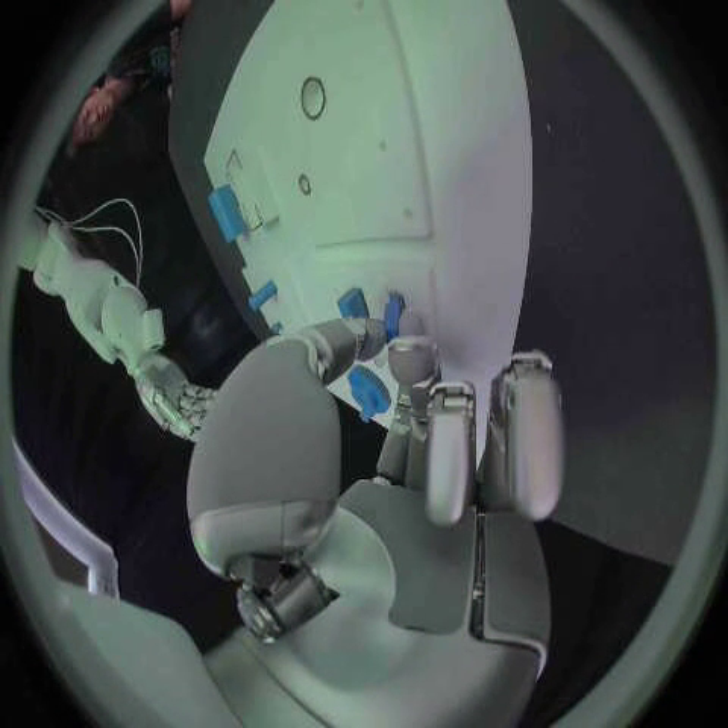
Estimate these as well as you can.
Checking: how far is pixel (x=445, y=169) from my camera right now (cm)?
=> About 7.5 cm
For this image, determine the depth of pixel (x=314, y=240). [cm]
=> About 15.3 cm
Could you estimate how much farther pixel (x=294, y=287) is from the camera than pixel (x=449, y=211) (cm)?
=> About 13.9 cm
